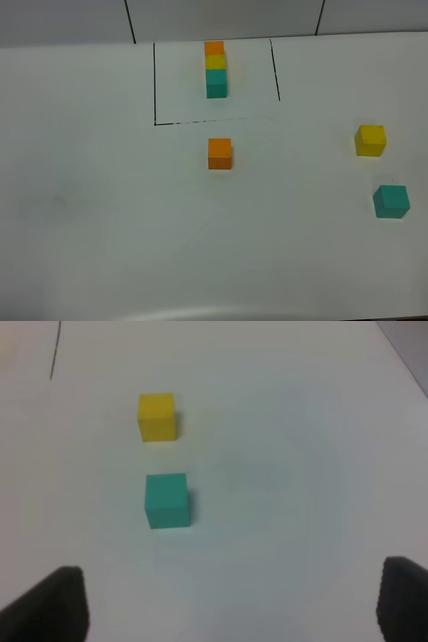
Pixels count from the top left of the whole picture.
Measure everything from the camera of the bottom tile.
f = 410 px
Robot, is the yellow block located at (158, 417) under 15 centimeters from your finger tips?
no
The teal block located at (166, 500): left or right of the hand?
left
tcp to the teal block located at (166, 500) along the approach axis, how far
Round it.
0.24 meters
